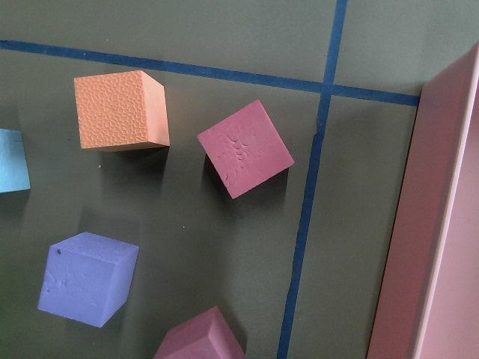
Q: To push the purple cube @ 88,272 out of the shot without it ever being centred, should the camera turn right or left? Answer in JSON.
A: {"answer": "right"}
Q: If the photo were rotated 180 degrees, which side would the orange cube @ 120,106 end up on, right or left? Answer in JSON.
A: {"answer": "right"}
